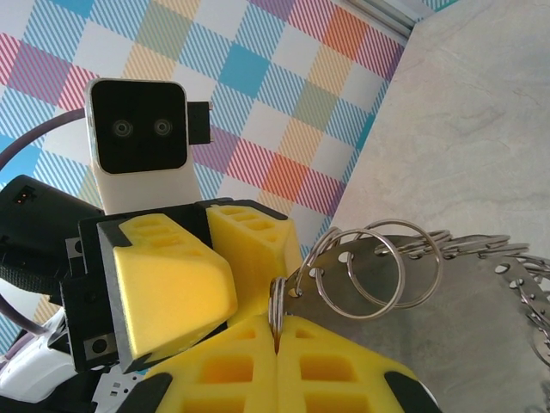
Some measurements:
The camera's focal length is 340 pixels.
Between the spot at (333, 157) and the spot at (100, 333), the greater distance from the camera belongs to the spot at (333, 157).
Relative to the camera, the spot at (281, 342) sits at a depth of 7.5 cm.
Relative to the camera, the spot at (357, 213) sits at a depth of 65.9 cm.
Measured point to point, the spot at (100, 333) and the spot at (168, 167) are 8.2 cm apart.
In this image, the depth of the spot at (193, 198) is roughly 17.7 cm.
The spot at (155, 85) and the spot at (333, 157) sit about 67.3 cm from each other.
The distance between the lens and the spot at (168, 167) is 16.8 cm.
